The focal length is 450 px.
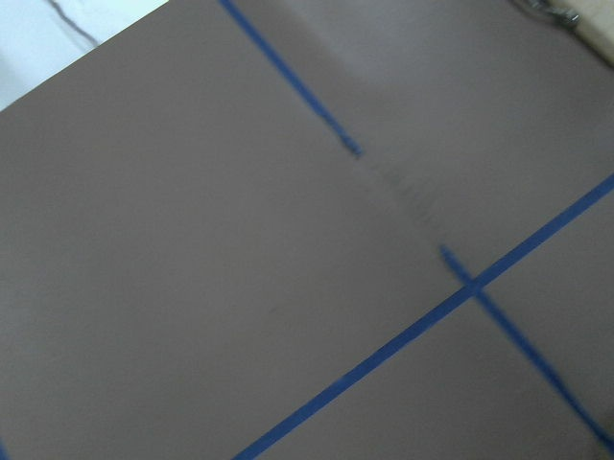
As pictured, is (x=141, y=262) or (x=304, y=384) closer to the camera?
(x=304, y=384)

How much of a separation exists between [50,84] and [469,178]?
41.0 cm

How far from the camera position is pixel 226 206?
1.293 ft

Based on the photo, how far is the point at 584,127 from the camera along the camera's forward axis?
1.256 ft

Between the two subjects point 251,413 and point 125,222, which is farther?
point 125,222

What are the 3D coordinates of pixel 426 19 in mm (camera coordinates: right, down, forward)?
(112, -201, 421)

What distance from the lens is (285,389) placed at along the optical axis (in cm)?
35.4

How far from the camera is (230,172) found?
0.401 meters

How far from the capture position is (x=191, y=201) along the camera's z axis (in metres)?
0.398

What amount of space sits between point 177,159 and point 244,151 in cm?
6.2

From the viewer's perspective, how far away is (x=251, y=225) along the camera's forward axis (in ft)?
1.272

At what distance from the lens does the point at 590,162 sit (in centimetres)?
37.5

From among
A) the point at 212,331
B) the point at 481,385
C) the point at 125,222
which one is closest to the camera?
the point at 481,385

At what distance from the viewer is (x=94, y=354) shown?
0.374 metres

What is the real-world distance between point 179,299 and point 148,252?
0.170 feet

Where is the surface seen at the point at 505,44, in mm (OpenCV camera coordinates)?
(181, -173, 408)

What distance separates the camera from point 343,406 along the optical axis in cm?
34.6

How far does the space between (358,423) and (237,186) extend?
8.68 inches

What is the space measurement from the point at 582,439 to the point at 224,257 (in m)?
0.309

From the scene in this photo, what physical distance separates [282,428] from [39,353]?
21.7cm

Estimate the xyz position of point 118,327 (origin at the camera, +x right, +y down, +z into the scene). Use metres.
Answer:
(-0.160, 0.080, 0.377)

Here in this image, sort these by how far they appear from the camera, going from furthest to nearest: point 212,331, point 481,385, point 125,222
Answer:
point 125,222 > point 212,331 > point 481,385

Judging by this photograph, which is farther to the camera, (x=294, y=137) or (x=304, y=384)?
(x=294, y=137)
